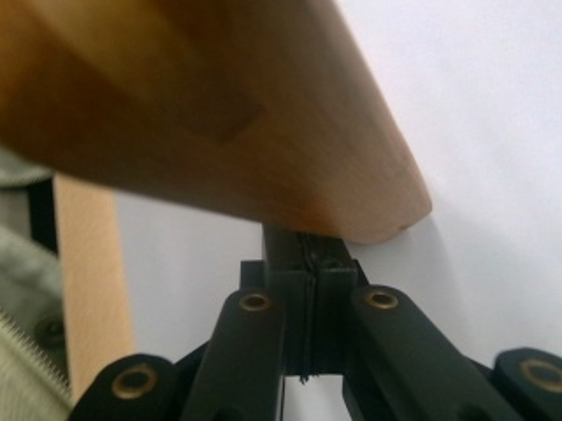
Report the depth value at the spot at pixel (108, 271). (in inches)
Approximately 5.6 in.
The spot at pixel (410, 341) vs the spot at pixel (504, 167), which is nearer the lens?
The spot at pixel (410, 341).
Could you check which is nearer to the camera, the spot at pixel (531, 213) or the spot at pixel (320, 235)?
The spot at pixel (320, 235).
Estimate how far from the lens the spot at pixel (127, 311) is. (in inches)
Approximately 5.3 in.
What is the distance between the camera and the spot at pixel (290, 339) in inches?
Approximately 3.1 in.
Distance between the spot at pixel (410, 341) and the spot at pixel (108, 271) please
(in inches)
Approximately 4.6 in.
